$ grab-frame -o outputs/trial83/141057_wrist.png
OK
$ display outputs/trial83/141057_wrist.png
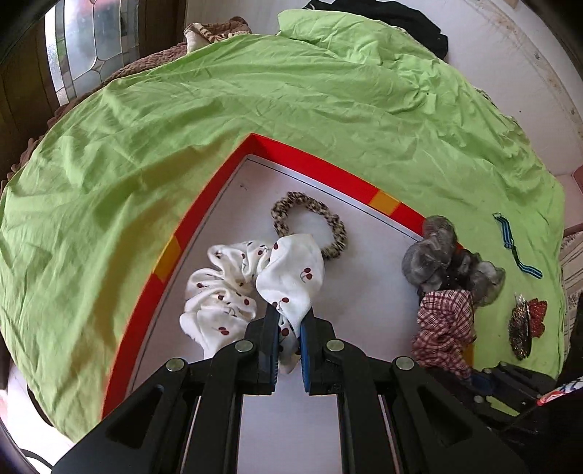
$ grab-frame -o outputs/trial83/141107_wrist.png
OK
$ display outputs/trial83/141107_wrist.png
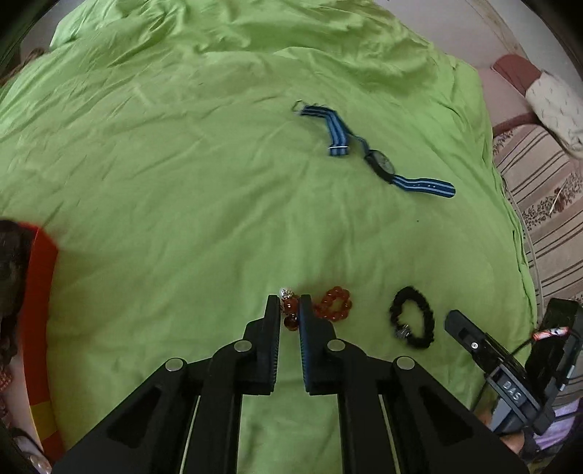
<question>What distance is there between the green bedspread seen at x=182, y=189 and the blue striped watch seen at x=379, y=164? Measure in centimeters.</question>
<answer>approximately 20.8 cm</answer>
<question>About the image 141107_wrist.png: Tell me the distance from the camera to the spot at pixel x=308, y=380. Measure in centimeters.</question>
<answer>approximately 6.5 cm</answer>
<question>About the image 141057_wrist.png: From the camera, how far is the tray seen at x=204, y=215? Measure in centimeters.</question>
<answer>approximately 15.1 cm</answer>
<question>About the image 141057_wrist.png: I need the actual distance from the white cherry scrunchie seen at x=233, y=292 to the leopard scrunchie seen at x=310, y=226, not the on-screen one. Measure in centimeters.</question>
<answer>approximately 8.9 cm</answer>
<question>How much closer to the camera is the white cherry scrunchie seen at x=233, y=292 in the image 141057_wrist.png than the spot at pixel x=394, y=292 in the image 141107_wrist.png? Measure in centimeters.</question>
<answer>7.2 cm</answer>
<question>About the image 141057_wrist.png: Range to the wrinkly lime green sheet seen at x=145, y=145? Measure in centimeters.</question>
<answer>approximately 16.0 cm</answer>
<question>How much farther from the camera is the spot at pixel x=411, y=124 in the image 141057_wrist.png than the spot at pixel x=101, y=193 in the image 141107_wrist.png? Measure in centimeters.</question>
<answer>24.5 cm</answer>
